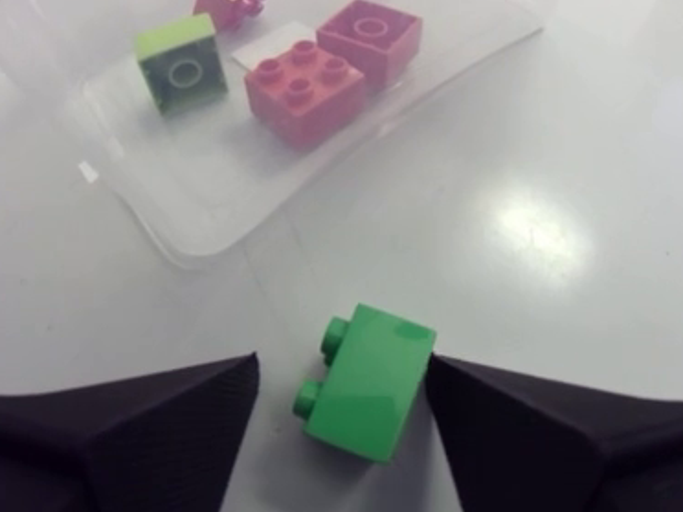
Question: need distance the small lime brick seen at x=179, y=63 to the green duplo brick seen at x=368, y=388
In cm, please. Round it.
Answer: 13 centimetres.

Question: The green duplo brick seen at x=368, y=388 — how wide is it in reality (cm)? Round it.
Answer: 2 centimetres.

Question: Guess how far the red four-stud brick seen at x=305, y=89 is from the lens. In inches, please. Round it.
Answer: 5 inches.

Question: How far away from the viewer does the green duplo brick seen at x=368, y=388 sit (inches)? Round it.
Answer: 3 inches.

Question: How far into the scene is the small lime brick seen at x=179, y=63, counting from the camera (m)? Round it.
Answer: 0.14 metres.

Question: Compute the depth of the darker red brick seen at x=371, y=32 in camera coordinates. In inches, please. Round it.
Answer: 6 inches.

